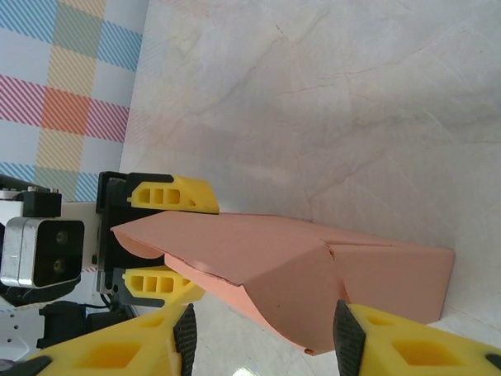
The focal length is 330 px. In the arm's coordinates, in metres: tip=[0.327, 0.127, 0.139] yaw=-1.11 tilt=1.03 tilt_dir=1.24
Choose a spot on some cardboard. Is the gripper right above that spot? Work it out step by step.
Cardboard: at (283, 270)
Where the gripper would land: (418, 297)
Error right in the image ≈ -0.008 m
Error up in the image ≈ 0.013 m
Image right, in the arm's axes = (cos(yaw), sin(yaw)) = (cos(-1.11), sin(-1.11)) = (0.445, -0.896)
Image up, in the arm's axes = (-sin(yaw), cos(yaw)) = (0.896, 0.445)
Move = error right × image right + error up × image up = -0.008 × (0.445, -0.896) + 0.013 × (0.896, 0.445) = (0.008, 0.013) m
Goal = tip + move = (0.327, 0.127) + (0.008, 0.013) = (0.335, 0.140) m
Length of the move = √(0.008² + 0.013²) = 0.015 m
Lined up (within 0.02 m)? 0.015 < 0.02, so yes
